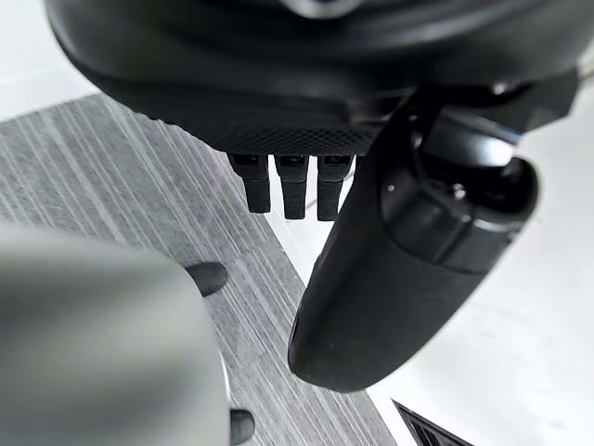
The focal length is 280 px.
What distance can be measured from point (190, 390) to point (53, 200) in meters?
0.61

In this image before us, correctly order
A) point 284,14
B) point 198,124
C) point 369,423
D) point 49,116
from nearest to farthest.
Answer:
point 284,14, point 198,124, point 49,116, point 369,423

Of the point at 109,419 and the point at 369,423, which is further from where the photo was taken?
the point at 369,423

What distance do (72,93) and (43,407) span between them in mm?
673

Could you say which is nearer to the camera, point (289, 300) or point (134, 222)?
point (134, 222)

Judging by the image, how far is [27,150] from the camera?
49.9 cm

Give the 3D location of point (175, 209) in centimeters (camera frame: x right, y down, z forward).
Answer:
(-28.2, -5.8, 57.9)

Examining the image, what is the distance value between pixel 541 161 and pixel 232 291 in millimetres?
554

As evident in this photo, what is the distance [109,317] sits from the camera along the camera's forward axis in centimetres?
8.4

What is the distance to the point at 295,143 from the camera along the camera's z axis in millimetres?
74

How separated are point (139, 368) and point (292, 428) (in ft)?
2.10

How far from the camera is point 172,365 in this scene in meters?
0.09

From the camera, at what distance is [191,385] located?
9.2 cm

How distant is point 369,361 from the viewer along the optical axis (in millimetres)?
61

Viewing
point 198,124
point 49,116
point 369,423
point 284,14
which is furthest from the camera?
point 369,423

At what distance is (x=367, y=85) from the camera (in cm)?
4.5

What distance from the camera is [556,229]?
17.1cm

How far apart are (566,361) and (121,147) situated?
729 mm

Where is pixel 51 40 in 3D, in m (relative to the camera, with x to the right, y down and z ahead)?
(-0.400, -0.303, 0.414)

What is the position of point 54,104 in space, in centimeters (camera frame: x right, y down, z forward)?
(-49.4, -25.5, 52.5)

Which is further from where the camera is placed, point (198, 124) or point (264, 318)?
point (264, 318)

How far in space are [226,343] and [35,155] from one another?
50.3 centimetres

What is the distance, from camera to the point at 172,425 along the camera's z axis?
7.7cm
